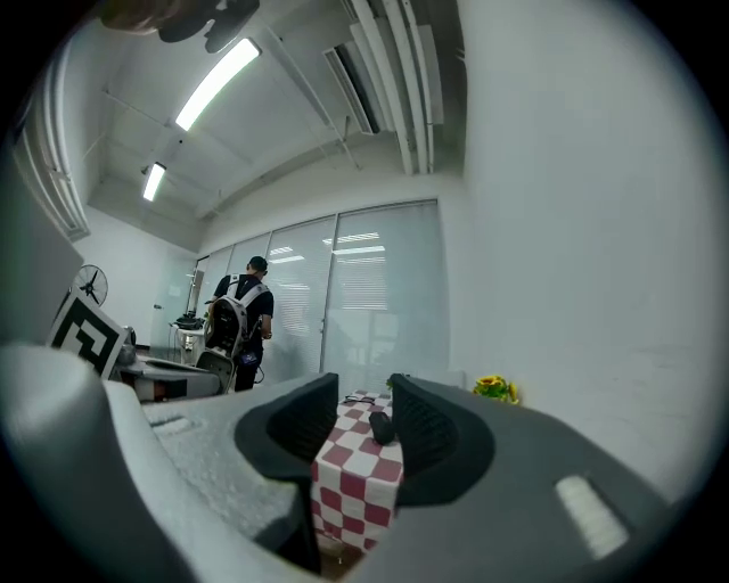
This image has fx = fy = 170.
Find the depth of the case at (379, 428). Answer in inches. 17.6
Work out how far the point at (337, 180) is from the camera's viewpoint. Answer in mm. 1985
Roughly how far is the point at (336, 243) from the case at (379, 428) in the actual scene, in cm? 164.9
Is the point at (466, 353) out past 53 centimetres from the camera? Yes
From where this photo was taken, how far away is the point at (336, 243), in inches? 69.3
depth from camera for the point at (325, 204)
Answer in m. 1.938
